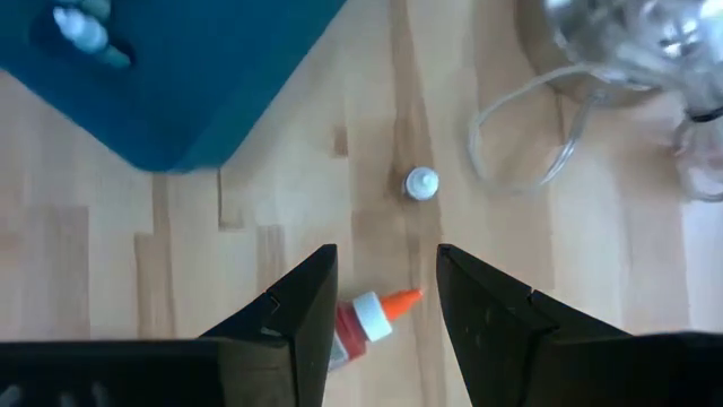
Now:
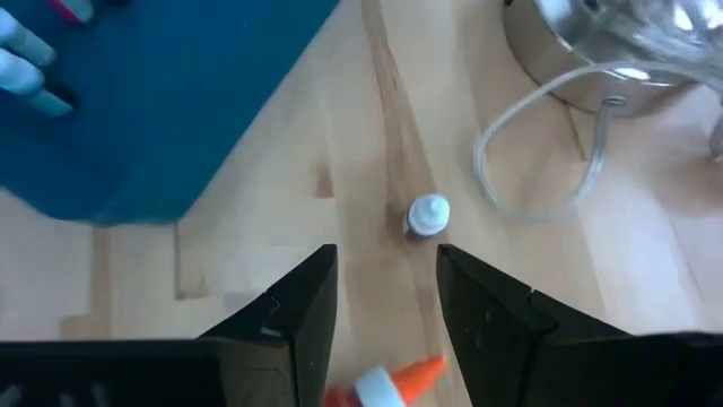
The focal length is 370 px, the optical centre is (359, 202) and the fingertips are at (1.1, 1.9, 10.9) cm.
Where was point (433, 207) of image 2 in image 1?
[424, 180]
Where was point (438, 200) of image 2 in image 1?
[431, 174]
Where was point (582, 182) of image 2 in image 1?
[554, 164]
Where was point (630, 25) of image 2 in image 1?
[619, 33]
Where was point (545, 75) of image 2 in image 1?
[543, 64]
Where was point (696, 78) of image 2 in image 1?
[662, 88]
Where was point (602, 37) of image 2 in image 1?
[595, 39]
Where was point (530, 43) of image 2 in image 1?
[534, 30]
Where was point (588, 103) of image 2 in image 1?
[576, 94]
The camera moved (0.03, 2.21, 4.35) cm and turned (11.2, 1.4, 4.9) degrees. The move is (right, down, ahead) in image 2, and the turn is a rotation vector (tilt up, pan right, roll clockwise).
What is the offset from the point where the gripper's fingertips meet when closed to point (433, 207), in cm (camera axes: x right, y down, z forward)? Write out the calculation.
Match in image 1: (424, 180)
Lens distortion: small
With the camera's turn undone = (424, 180) rotated by (-11.2, -1.4, -4.9) degrees = (416, 247)
Shift in y = 247 - 207 = 40 px
Pixels from centre = 247 - 202 = 45 px
Depth = (focal length · move down - pixels from centre · move ahead) / shift = (370 · 2.21 - 45 · 4.35) / 40 = (817.7 - 195.75) / 40 = 621.95 / 40 = 15.5 cm
Right of the camera = (x - centre x) · depth / focal length = (433 - 359) · 15.5 / 370 = 3.1 cm
Down from the camera = (y - centre y) · depth / focal length = (207 - 202) · 15.5 / 370 = 0.2 cm
From the fingertips = (right, down, depth) - fingertips = (3.1, 0.2, 15.5) - (1.1, 1.9, 10.9) = (2.0, -1.7, 4.6) cm
Between the fingers? no
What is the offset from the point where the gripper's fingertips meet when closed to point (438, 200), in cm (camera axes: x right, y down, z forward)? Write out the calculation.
Match in image 1: (431, 174)
Lens distortion: small
With the camera's turn undone = (431, 174) rotated by (-11.2, -1.4, -4.9) degrees = (422, 241)
Shift in y = 241 - 200 = 41 px
Pixels from centre = 241 - 202 = 39 px
Depth = (focal length · move down - pixels from centre · move ahead) / shift = (370 · 2.21 - 39 · 4.35) / 41 = (817.7 - 169.65) / 41 = 648.05 / 41 = 15.8 cm
Right of the camera = (x - centre x) · depth / focal length = (438 - 359) · 15.8 / 370 = 3.4 cm
Down from the camera = (y - centre y) · depth / focal length = (200 - 202) · 15.8 / 370 = -0.1 cm
From the fingertips = (right, down, depth) - fingertips = (3.4, -0.1, 15.8) - (1.1, 1.9, 10.9) = (2.3, -2.0, 4.9) cm
Between the fingers? no
